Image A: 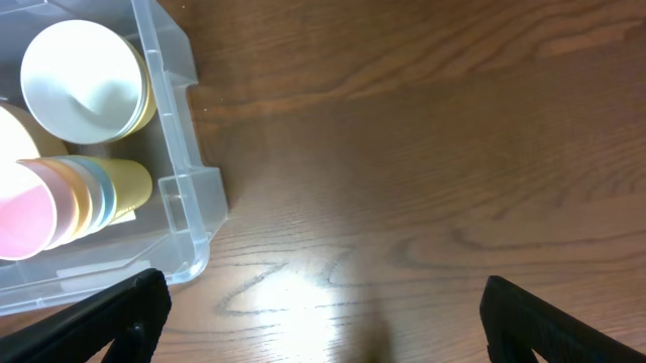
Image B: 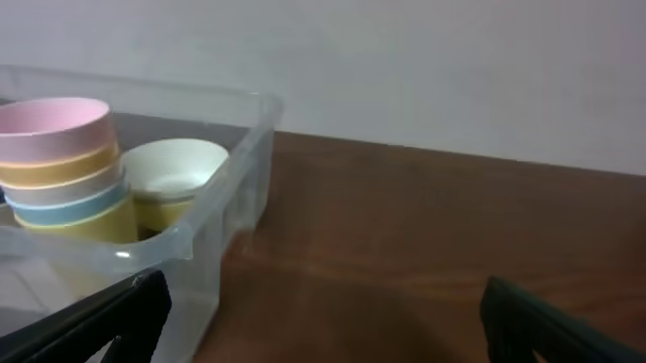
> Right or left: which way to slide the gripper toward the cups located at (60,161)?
Left.
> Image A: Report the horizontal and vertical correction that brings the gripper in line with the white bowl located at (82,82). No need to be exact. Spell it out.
Left: two hundred fifty-three millimetres and up: twenty-three millimetres.
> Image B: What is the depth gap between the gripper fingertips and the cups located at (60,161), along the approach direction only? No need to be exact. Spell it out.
One hundred sixteen millimetres.
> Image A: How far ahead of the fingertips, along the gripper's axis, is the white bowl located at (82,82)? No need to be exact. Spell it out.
Two hundred eighty-one millimetres.
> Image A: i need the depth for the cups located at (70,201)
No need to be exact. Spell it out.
Two hundred fifty-five millimetres.
